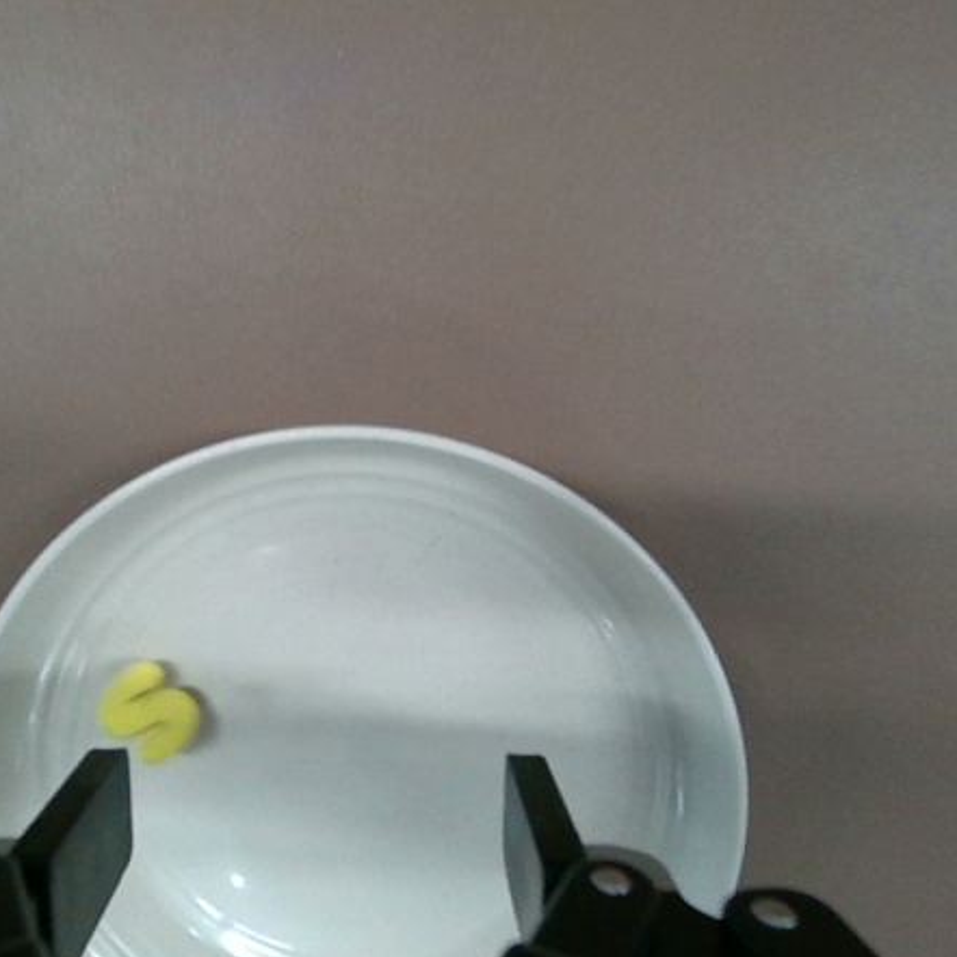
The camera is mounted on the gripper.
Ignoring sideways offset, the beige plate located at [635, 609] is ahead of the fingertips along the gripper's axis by 4.6 cm.
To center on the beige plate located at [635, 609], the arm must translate right.
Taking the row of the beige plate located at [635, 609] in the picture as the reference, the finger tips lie below it.
